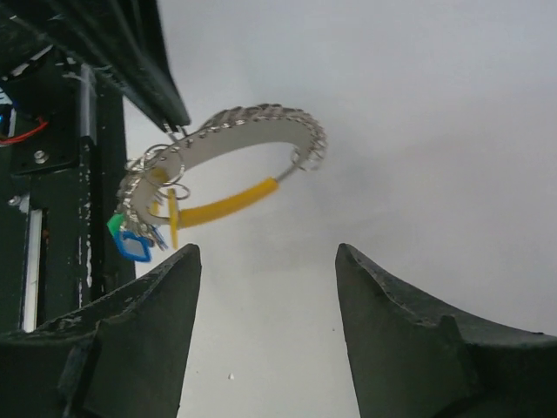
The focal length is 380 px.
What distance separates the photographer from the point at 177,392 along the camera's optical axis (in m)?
0.111

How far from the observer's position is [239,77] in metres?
0.475

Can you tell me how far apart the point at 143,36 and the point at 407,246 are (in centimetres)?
29.4

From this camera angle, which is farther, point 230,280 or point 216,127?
point 230,280

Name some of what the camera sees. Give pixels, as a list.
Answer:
- yellow band (226,202)
- keys (129,239)
- keyring (265,122)

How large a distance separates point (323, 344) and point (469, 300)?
141 mm

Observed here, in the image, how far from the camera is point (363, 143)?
1.406ft

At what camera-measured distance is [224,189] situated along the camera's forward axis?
395 millimetres

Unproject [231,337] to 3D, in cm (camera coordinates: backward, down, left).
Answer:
(-32.3, 11.1, 4.1)

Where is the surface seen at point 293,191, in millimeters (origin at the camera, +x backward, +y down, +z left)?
(-396, -19, -16)

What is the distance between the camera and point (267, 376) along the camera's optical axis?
0.308 metres

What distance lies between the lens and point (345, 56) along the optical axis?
499 mm

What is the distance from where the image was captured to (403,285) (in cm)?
10.3

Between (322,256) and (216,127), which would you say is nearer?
(216,127)

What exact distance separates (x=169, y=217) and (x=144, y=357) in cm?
15.0

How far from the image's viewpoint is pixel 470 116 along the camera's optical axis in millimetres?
450

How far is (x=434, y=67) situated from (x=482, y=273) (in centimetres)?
28.2

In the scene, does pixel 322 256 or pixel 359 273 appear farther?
pixel 322 256
